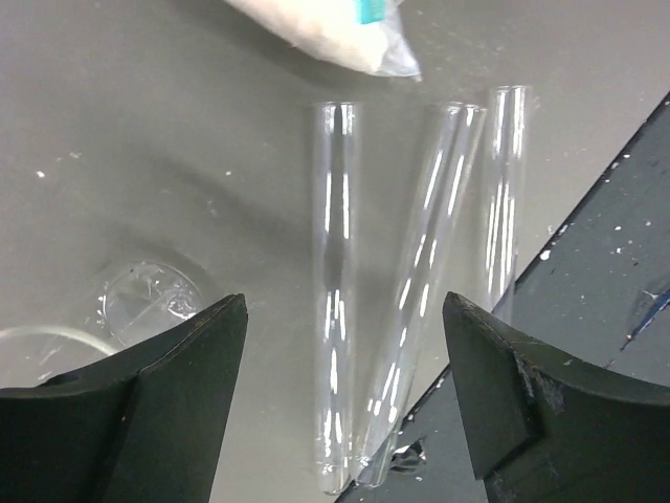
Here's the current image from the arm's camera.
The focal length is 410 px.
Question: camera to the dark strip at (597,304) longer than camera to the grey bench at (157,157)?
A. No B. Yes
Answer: B. Yes

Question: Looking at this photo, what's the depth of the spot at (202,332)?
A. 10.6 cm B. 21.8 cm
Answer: A. 10.6 cm

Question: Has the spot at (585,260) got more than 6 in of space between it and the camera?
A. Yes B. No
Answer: A. Yes

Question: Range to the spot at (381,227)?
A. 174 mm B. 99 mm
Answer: A. 174 mm

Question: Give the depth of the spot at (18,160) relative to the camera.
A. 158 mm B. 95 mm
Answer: A. 158 mm

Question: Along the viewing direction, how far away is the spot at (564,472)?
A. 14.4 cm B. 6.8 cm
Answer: B. 6.8 cm

